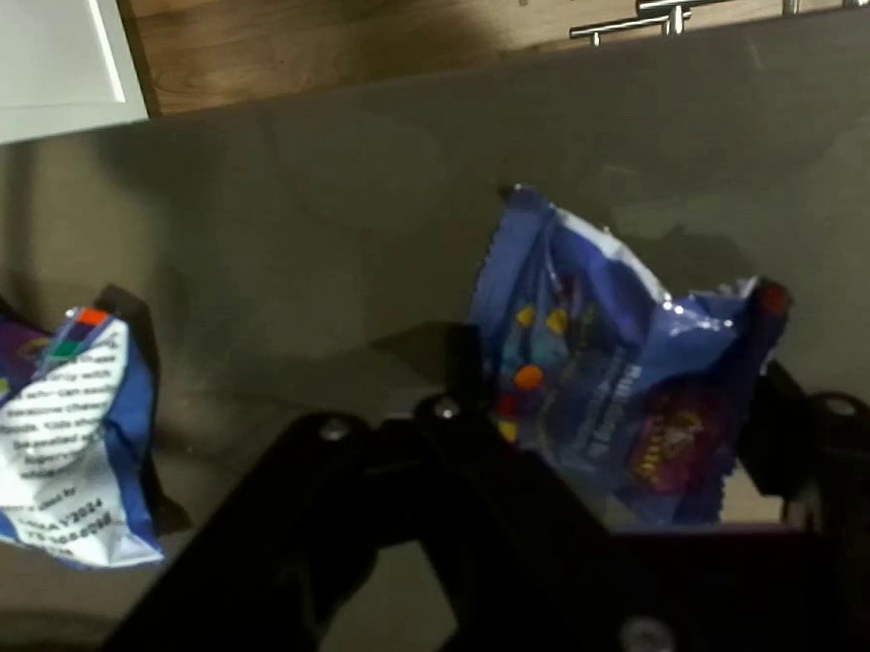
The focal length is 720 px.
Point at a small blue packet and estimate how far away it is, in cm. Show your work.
Position in the image: (623, 364)
Edges: (470, 311), (746, 417)
Apparent size = sqrt((746 - 470)^2 + (417 - 311)^2) = 296 px
Actual size: about 5.5 cm
Distance from the camera = focal length * actual size / apparent size = 720 * 5.5 / 296 = 13.4 cm
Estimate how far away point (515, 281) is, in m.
0.141
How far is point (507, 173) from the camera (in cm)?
15.2
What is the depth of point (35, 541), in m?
0.151
